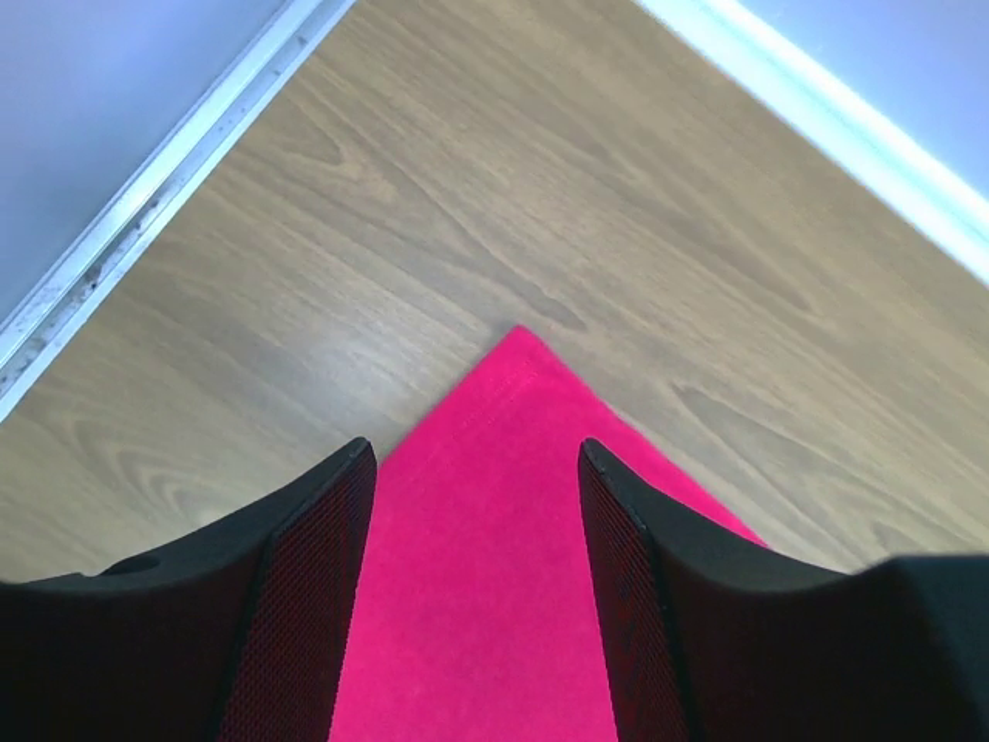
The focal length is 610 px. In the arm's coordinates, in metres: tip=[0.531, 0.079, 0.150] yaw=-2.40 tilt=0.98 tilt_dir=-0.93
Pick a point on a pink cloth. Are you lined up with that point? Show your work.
Pink cloth: at (475, 645)
Spot straight below the gripper: (446, 447)
Gap right in the picture ≈ 0.014 m
Gap up in the picture ≈ -0.087 m
Picture right, in the arm's axes = (cos(yaw), sin(yaw)) = (cos(-2.40), sin(-2.40)) = (-0.737, -0.675)
Picture up, in the arm's axes = (-sin(yaw), cos(yaw)) = (0.675, -0.737)
Move = gap right · picture right + gap up · picture up = 0.014 · (-0.737, -0.675) + (-0.087) · (0.675, -0.737) = (-0.069, 0.055) m
New position = tip + move = (0.531, 0.079) + (-0.069, 0.055) = (0.462, 0.134) m
Distance to move = √((-0.069)² + 0.055²) = 0.088 m
Lined up (within 0.02 m)? 0.088 ≥ 0.02, so no
